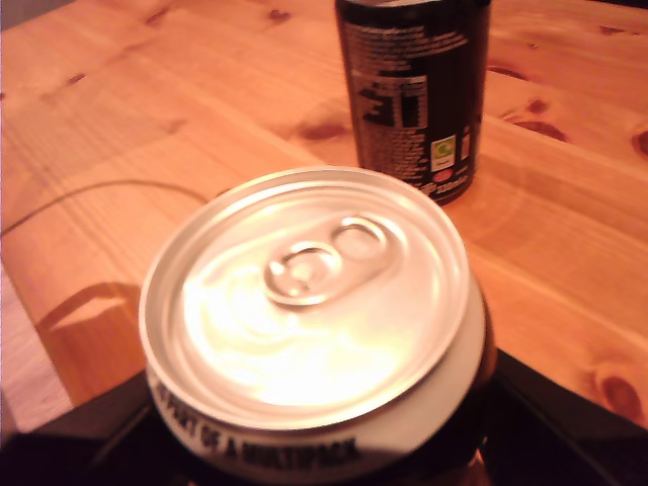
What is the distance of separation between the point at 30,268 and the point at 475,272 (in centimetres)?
24.7

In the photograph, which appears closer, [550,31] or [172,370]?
[172,370]

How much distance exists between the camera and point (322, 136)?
309 millimetres

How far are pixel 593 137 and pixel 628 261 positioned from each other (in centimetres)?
9.2

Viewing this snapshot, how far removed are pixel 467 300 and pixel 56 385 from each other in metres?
0.205

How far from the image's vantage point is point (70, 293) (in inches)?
9.73

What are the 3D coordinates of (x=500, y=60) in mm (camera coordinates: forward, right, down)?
(335, 124, -135)

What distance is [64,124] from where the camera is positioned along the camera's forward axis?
0.383 m

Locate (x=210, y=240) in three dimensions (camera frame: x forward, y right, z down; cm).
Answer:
(9.5, -2.5, -0.1)

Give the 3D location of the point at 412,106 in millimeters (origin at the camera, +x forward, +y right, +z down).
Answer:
(198, 35, -60)

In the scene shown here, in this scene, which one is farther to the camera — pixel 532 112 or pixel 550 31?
pixel 550 31

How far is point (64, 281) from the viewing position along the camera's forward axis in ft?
0.834

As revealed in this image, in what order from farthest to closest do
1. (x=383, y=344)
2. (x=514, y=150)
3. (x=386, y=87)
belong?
(x=514, y=150), (x=386, y=87), (x=383, y=344)

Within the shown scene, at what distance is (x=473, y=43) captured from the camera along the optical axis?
7.27 inches

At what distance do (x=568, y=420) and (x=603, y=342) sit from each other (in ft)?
0.381

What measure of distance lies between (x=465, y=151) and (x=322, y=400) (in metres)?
0.180

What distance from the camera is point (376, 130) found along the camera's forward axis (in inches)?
8.44

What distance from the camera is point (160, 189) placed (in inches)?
11.71

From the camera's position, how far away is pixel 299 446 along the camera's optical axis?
66 mm

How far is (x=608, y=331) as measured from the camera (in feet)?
0.598

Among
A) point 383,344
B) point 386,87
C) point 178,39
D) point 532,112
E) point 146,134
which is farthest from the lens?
point 178,39

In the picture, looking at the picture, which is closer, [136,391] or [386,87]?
[136,391]

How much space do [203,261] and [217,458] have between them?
1.48 inches
